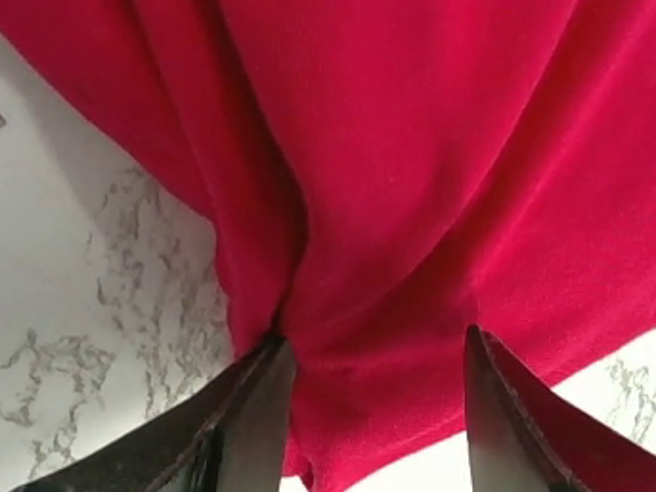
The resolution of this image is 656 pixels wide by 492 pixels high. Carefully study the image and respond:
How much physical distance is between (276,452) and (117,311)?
0.038 m

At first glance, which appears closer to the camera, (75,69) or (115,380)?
(75,69)

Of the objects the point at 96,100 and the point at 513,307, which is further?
the point at 513,307

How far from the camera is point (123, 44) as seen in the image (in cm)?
11.6

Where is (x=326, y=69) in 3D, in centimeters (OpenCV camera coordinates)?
(0.0, -2.9, 12.7)

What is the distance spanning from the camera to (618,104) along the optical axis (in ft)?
0.567

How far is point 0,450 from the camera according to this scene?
0.136 meters

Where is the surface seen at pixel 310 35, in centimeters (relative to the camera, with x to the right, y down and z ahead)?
(-0.3, -3.4, 12.4)

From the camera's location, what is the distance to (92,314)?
0.135 meters

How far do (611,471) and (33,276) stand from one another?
95 mm

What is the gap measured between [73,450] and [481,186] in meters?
0.096

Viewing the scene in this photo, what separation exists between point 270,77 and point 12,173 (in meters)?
0.043

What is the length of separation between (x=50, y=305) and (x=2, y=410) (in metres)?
0.021

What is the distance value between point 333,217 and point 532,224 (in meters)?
0.059

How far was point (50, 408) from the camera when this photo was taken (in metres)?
0.138

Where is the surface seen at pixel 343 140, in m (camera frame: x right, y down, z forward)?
(0.003, -0.018, 0.132)

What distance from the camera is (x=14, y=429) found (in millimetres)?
136

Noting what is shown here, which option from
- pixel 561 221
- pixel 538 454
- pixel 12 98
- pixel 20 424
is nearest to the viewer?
pixel 538 454

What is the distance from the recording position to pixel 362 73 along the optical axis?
0.130m

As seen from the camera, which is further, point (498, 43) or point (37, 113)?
point (498, 43)

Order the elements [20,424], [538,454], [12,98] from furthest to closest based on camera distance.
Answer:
[20,424] → [12,98] → [538,454]

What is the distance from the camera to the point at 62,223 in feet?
0.414

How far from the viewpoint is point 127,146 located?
0.125 metres
